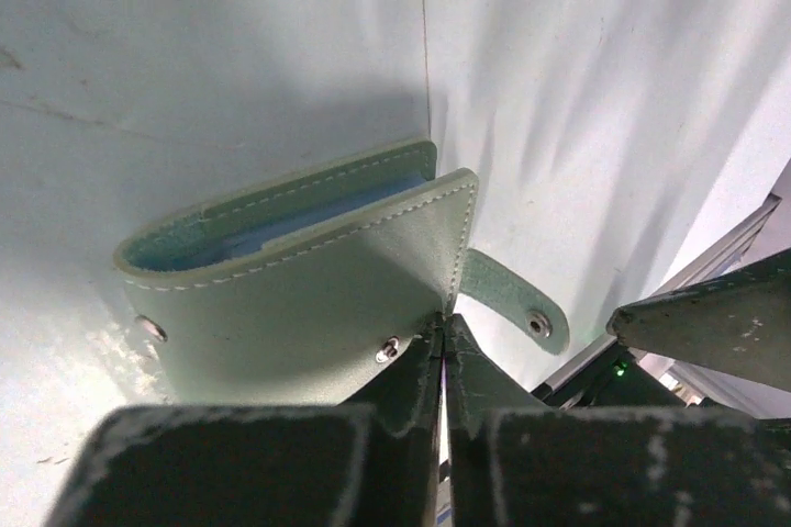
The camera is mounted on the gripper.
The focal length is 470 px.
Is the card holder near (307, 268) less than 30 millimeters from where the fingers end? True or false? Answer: False
